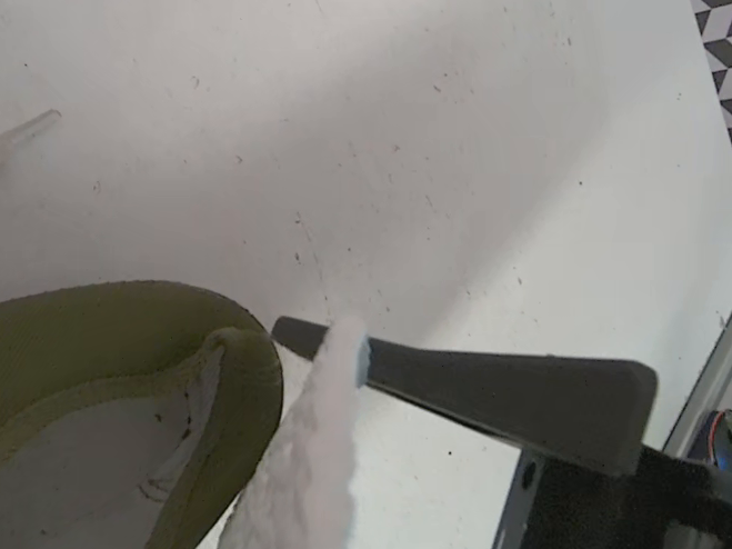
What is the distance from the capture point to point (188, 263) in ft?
0.918

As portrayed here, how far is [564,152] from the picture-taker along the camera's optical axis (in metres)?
0.476

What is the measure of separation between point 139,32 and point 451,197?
0.628 feet

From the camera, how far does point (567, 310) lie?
478 millimetres

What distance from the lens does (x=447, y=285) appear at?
1.297 ft

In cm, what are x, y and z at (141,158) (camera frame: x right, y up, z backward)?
(-8.2, 3.9, -26.3)

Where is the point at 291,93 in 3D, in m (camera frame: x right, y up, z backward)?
(-0.032, 0.073, -0.315)

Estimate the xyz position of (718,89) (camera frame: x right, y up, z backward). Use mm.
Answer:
(274, 144, -647)

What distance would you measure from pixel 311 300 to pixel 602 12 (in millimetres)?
309

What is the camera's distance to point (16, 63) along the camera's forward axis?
225 millimetres

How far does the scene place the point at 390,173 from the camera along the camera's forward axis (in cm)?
36.1

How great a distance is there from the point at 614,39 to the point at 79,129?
0.396 metres

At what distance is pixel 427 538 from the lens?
386 millimetres

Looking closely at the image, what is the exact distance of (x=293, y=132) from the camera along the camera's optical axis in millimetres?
316

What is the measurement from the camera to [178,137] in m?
0.274
